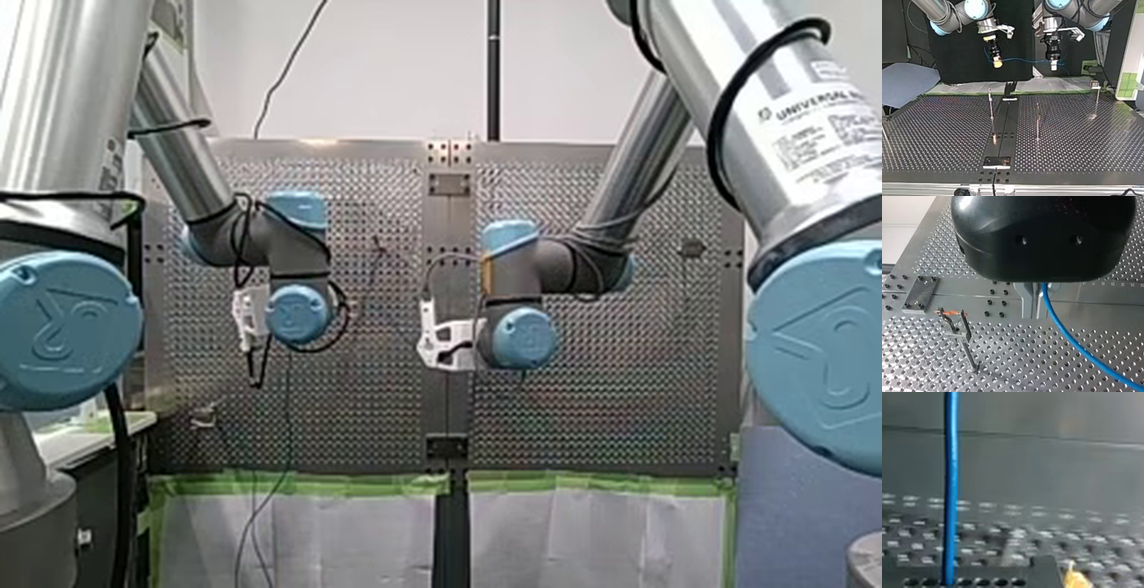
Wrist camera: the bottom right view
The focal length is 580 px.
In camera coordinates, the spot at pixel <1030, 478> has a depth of 43.9 cm.
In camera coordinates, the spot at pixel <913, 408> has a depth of 43.5 cm.
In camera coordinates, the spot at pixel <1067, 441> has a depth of 43.3 cm.
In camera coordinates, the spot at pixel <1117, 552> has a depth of 44.7 cm.
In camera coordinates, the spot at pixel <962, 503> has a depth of 44.6 cm.
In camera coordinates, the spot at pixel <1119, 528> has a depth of 44.2 cm.
